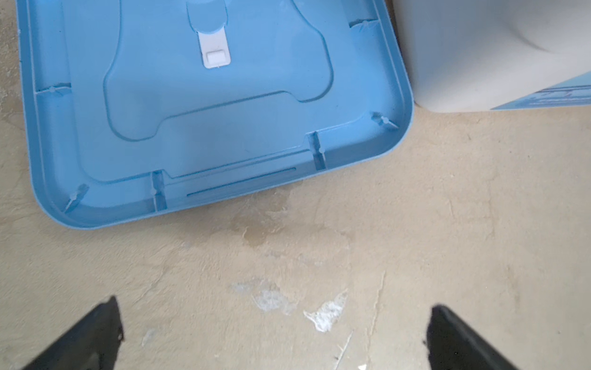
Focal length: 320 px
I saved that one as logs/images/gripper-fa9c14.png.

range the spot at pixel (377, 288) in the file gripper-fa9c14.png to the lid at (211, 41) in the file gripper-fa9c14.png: 19.0 cm.
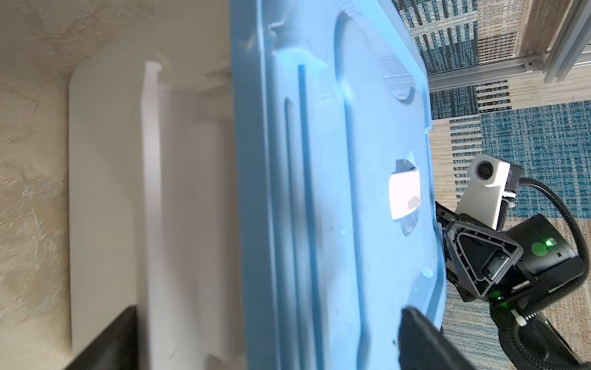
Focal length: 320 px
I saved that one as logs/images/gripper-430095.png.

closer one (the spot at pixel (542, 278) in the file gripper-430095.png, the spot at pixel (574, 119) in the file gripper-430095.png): The spot at pixel (542, 278) in the file gripper-430095.png.
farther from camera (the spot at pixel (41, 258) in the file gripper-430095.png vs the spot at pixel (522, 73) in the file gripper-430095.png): The spot at pixel (522, 73) in the file gripper-430095.png.
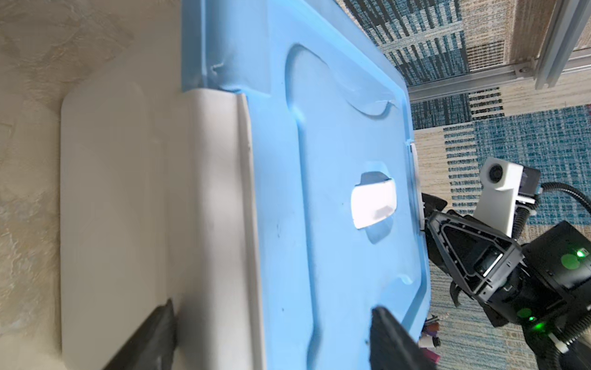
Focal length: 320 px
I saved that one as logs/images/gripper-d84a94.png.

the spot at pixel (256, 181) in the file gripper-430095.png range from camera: 8.4 cm.
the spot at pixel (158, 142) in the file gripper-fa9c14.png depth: 20.0 cm.
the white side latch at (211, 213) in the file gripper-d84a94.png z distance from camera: 9.4 cm.
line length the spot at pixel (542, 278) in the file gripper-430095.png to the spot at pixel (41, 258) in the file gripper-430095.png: 46.0 cm.
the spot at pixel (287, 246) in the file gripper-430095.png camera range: 8.7 cm.
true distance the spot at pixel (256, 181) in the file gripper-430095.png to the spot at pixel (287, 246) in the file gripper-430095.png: 1.8 cm.
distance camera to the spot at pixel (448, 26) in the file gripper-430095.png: 56.2 cm.
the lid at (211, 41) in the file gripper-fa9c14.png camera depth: 21.0 cm.
